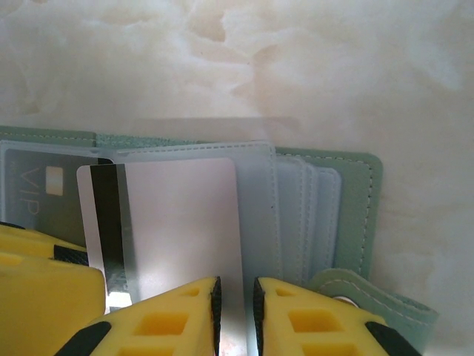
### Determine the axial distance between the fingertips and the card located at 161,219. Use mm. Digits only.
11

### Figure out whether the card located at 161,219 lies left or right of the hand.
left

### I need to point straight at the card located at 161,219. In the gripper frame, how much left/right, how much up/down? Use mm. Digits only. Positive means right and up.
-25, 20

